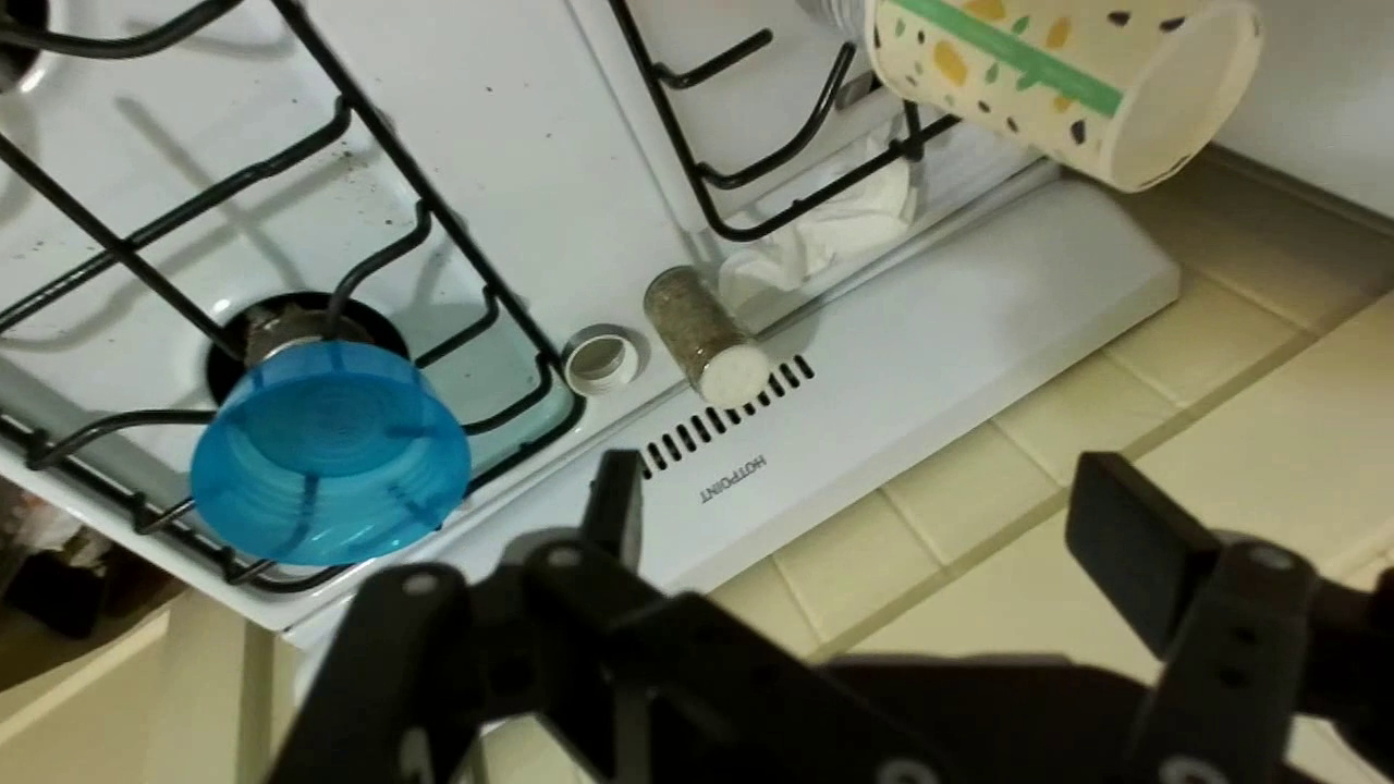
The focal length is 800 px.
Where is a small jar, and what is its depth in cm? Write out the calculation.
Location: (723, 363)
Opposite edges: (677, 361), (731, 316)
Size in the image = √((731 - 677)² + (361 - 316)²) = 70 px
Real size ≈ 3.8 cm
Distance = focal length × real size / size in the image = 800 × 3.8 / 70 = 43.4 cm
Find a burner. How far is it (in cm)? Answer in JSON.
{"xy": [283, 322], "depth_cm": 43.0}
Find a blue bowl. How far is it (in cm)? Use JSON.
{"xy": [331, 453], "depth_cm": 41.9}
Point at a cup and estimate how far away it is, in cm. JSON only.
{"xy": [1105, 80], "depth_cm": 24.3}
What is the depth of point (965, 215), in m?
0.533
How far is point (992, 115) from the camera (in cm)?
28.5
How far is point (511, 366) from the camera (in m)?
0.488
